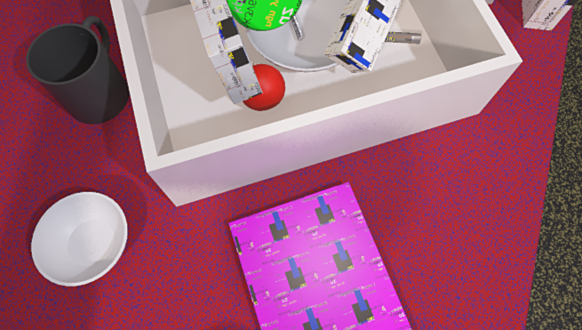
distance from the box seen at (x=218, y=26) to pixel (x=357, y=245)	280 mm
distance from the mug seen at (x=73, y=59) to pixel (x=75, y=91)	88 mm
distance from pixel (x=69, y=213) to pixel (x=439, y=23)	513 mm
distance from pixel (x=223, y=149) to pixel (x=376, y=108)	161 mm
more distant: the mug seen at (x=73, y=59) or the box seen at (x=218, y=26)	the mug
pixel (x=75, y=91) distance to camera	501 mm
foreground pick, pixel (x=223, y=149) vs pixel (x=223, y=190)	pixel (x=223, y=149)
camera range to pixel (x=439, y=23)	582 mm
